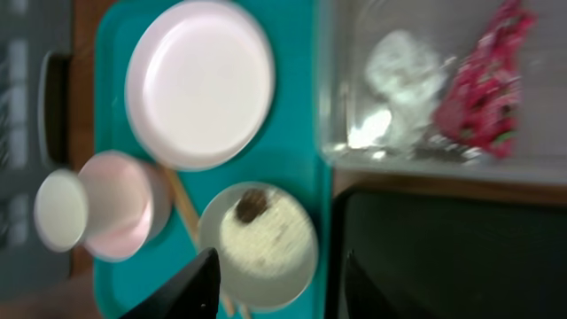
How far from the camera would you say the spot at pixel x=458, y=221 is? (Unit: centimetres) 25.7 cm
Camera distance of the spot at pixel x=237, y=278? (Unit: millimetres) 308 mm
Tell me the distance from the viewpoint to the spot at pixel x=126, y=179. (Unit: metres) 0.314 m
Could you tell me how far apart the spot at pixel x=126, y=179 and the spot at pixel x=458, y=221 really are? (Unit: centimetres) 33.6 cm
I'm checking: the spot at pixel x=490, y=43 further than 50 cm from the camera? no
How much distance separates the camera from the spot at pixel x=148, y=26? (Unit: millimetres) 360 mm
